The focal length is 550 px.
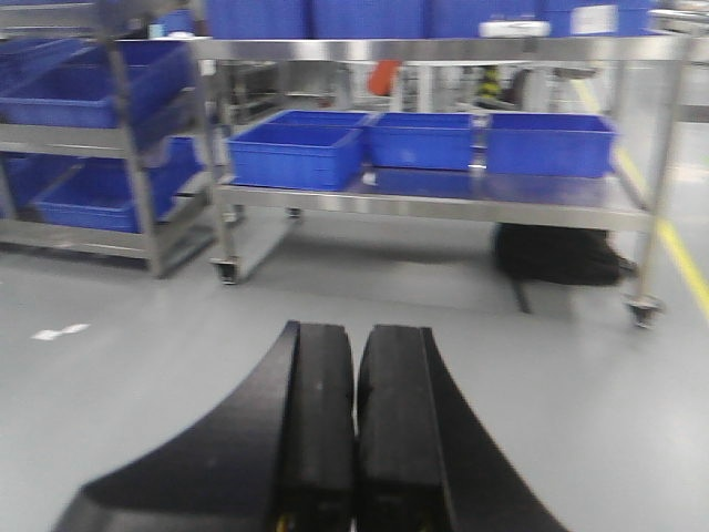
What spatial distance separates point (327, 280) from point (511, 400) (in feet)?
2.707

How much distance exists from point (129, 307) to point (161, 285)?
0.164 metres

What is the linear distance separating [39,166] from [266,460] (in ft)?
9.282

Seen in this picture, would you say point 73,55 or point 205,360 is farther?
point 73,55

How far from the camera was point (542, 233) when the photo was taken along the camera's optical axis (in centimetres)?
214.7

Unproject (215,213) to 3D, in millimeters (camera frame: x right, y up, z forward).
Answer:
(-459, 97, 1985)

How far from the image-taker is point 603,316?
180.9 centimetres

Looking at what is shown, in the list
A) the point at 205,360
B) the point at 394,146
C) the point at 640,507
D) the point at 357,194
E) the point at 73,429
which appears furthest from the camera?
the point at 394,146

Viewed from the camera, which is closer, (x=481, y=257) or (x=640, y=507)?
(x=640, y=507)

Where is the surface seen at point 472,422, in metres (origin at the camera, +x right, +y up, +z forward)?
(0.021, -0.029, 0.088)

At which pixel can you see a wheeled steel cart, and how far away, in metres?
(443,204), 1.817 metres

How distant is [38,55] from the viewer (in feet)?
8.176

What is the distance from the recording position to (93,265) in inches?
87.90

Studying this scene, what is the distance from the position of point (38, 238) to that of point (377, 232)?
1421mm

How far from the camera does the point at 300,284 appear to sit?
80.38 inches

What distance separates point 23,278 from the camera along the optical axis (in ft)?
7.026

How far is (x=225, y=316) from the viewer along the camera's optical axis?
6.077ft

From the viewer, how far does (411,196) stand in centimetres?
186.8
